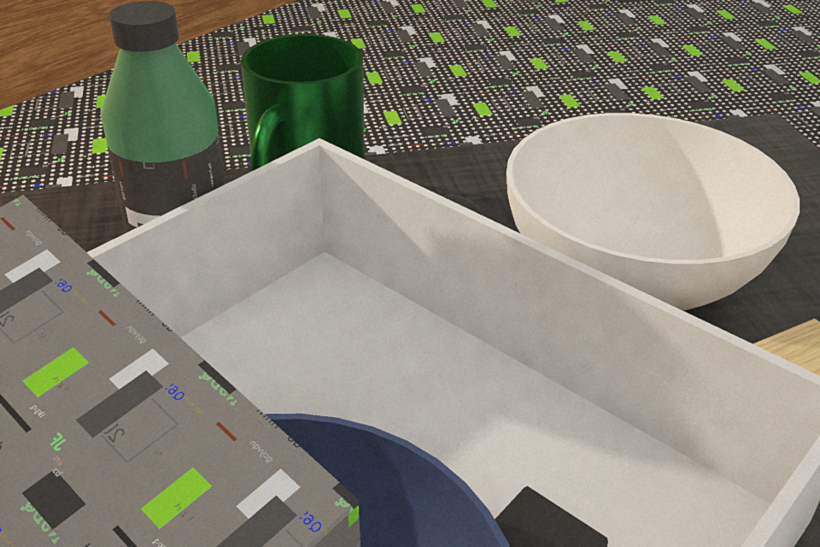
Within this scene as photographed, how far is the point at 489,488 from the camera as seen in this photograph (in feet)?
1.315

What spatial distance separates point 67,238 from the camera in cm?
26.9

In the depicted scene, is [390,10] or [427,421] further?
[390,10]

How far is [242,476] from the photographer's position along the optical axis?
21.8cm

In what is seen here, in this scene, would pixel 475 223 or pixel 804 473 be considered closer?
pixel 804 473

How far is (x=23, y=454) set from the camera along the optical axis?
0.221 metres

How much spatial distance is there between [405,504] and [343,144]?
258mm

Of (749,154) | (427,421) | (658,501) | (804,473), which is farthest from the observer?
(749,154)

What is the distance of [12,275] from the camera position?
259 mm

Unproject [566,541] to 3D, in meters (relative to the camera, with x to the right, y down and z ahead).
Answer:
(0.059, 0.101, 0.342)

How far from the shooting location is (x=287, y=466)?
0.220 meters

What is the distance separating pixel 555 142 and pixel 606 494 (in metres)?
0.233

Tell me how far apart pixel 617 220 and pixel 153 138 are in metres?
0.286

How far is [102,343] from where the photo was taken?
244mm

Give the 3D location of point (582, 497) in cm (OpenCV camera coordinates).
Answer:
(7.5, 9.8, 39.8)

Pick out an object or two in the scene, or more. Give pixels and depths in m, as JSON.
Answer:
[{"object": "bottle", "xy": [157, 118], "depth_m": 0.431}]

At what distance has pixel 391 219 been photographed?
0.485 metres

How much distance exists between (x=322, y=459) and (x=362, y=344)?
12.0 cm
